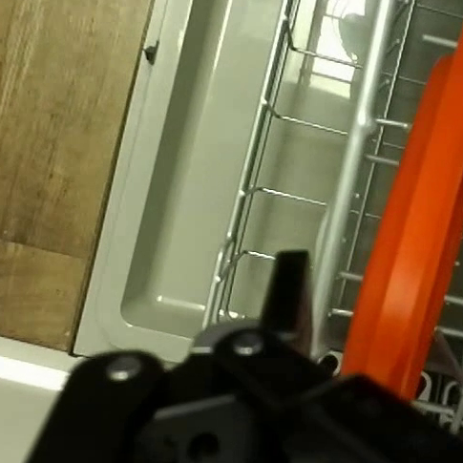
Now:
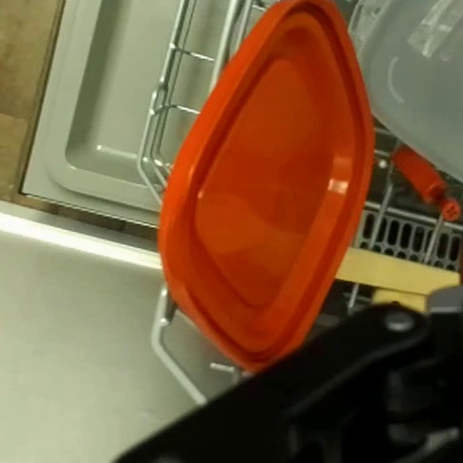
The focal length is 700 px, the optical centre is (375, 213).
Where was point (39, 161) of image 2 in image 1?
[92, 319]
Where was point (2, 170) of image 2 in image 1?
[58, 316]
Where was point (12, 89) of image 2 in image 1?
[69, 226]
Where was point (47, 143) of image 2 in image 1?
[100, 298]
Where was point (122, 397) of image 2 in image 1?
out of view
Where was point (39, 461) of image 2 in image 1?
out of view
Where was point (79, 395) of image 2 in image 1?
out of view
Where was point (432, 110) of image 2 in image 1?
out of view
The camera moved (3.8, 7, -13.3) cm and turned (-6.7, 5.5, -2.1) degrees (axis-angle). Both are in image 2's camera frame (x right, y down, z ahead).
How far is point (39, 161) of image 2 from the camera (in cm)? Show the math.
Match in image 1: (92, 319)
Lens distortion: small
Corrected for the turn = (92, 319) rotated by (6.7, -5.5, 2.1) degrees = (11, 227)
Disparity in y = 227 - 161 = 66 px
Pixels from centre = 227 - 213 = 14 px
Depth = (focal length · move down - pixels from centre · move ahead) / disparity = (700 · 7 - 14 · (-13.3)) / 66 = (4900 - (-186.2)) / 66 = 5086.2 / 66 = 77.1 cm
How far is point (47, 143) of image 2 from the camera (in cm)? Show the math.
Match in image 1: (100, 298)
Lens distortion: small
Corrected for the turn = (100, 298) rotated by (6.7, -5.5, 2.1) degrees = (20, 206)
Disparity in y = 206 - 143 = 63 px
Pixels from centre = 206 - 213 = -7 px
Depth = (focal length · move down - pixels from centre · move ahead) / disparity = (700 · 7 - (-7) · (-13.3)) / 63 = (4900 - 93.1) / 63 = 4806.9 / 63 = 76.3 cm
